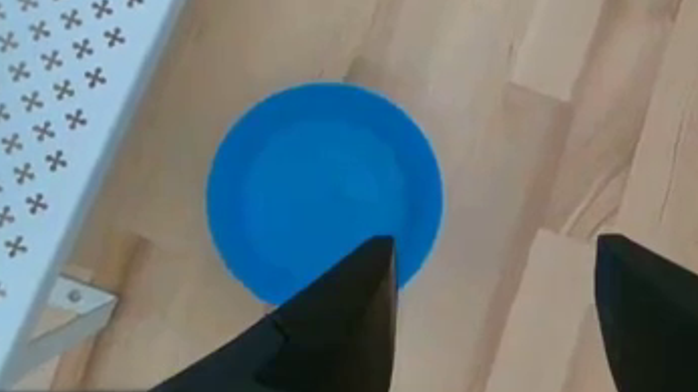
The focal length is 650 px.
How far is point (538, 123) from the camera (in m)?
0.407
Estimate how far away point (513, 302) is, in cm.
39.8
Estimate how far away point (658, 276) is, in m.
0.088
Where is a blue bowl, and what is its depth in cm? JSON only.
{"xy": [326, 171], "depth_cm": 37.6}
